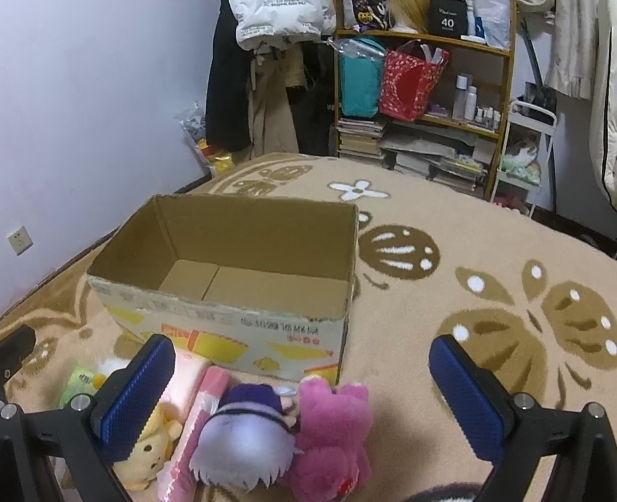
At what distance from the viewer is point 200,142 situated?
118.8 centimetres

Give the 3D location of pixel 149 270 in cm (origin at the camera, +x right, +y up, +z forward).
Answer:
(-19.6, -2.4, 33.7)

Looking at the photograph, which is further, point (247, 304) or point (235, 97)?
point (235, 97)

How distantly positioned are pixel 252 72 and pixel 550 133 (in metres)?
1.142

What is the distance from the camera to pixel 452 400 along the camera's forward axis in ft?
0.265

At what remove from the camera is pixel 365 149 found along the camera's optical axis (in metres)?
1.199

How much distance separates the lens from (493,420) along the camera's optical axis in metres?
0.058

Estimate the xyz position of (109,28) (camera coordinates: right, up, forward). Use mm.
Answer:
(-740, 834, 712)

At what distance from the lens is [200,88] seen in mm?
1169

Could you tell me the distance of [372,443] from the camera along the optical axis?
22.0 cm

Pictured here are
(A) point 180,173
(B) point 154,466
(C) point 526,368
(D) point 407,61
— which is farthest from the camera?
(A) point 180,173

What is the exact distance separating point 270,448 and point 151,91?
1299 mm

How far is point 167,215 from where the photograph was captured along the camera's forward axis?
0.346 metres

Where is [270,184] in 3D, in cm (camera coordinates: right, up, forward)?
(-7.5, 13.3, 59.4)

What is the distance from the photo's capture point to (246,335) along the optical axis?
22.3 centimetres

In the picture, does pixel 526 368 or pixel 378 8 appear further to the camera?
pixel 378 8

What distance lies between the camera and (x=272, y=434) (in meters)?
0.180

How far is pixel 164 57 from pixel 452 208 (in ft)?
3.985

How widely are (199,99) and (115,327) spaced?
121.0 centimetres

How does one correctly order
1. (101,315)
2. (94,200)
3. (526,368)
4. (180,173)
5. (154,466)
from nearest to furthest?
(154,466), (526,368), (101,315), (94,200), (180,173)

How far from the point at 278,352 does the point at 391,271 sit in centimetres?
20.5

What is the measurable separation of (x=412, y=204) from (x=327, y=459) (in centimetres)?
43.2

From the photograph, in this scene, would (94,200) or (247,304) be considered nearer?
(247,304)
